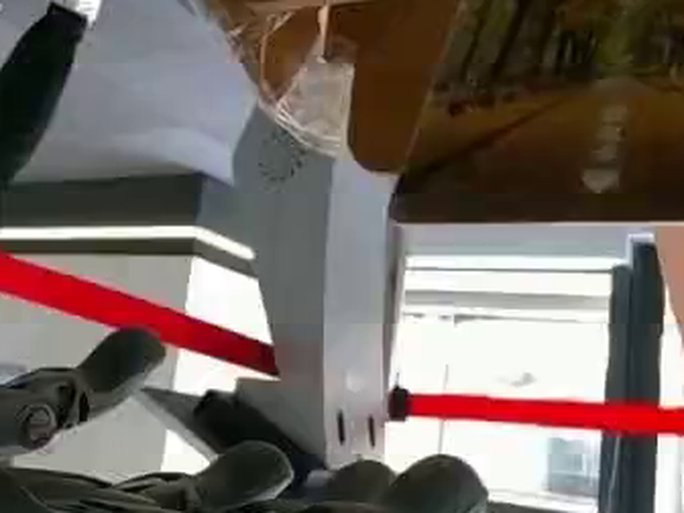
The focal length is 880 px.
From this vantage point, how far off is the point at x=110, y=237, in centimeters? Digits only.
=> 366
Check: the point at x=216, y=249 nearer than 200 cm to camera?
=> Nope
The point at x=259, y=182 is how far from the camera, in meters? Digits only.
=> 1.44
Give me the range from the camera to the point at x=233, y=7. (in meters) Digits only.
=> 0.16
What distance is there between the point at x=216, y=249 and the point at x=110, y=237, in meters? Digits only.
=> 0.48
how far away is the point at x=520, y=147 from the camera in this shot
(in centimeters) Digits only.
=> 12
